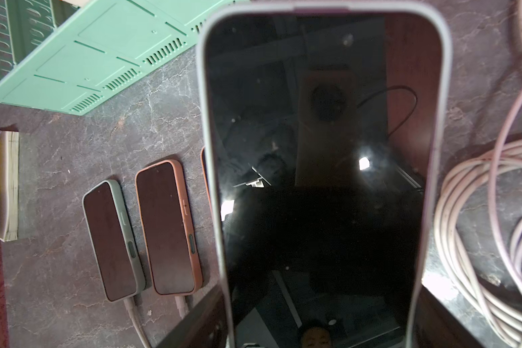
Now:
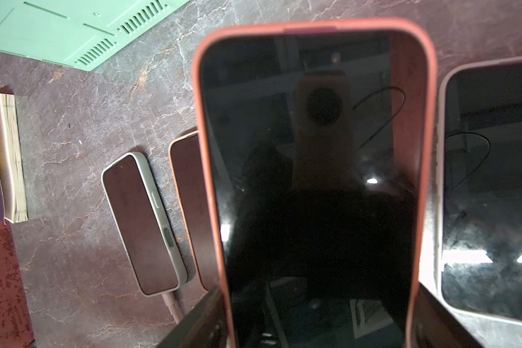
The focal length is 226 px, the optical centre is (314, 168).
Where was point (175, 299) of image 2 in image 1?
[135, 304]
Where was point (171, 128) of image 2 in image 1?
[139, 161]
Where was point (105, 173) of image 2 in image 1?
[85, 197]
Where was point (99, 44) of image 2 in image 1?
[89, 97]
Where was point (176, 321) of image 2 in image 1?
[134, 325]
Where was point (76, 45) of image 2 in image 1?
[71, 98]
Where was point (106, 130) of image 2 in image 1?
[90, 162]
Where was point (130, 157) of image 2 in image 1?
[106, 183]
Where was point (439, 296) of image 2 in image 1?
hidden
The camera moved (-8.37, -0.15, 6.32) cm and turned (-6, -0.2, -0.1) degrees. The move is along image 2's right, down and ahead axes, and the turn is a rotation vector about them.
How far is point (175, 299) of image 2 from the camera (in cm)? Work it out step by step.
Match in image 1: (135, 304)
Lens distortion: small, but non-square pixels can throw off triangulation
Depth ≈ 26.2 cm
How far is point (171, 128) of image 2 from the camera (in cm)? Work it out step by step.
Match in image 1: (139, 161)
Lens distortion: small
Without the rotation = (139, 161) rotated by (6, 0.2, 0.1) degrees = (139, 137)
Parallax in x = 139 - 171 = -32 px
Pixels from centre = 139 - 314 = -175 px
Depth = (focal length × move right - pixels from centre × move ahead) / parallax = (226 × (-8.37) - (-175) × 6.32) / (-32) = (-1891.62 - (-1106)) / (-32) = -785.62 / (-32) = 24.6 cm
